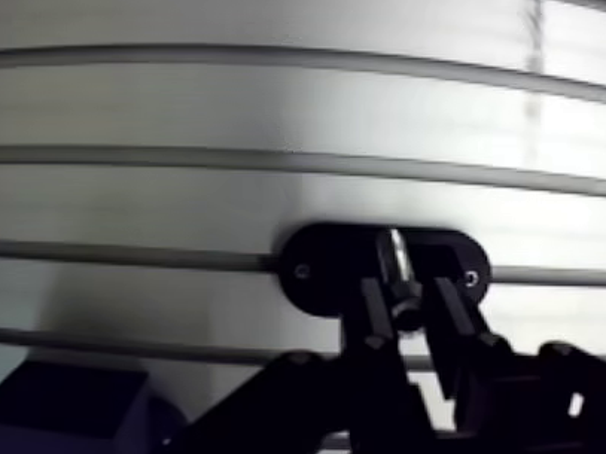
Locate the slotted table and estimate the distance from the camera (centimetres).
124,110, 26.3 cm
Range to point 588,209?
27.7 cm
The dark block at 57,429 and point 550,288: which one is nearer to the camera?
the dark block at 57,429
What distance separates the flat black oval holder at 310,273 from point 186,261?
6.4 cm
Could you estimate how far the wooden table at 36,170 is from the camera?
I can't find the wooden table in this picture.
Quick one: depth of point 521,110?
26.7 cm
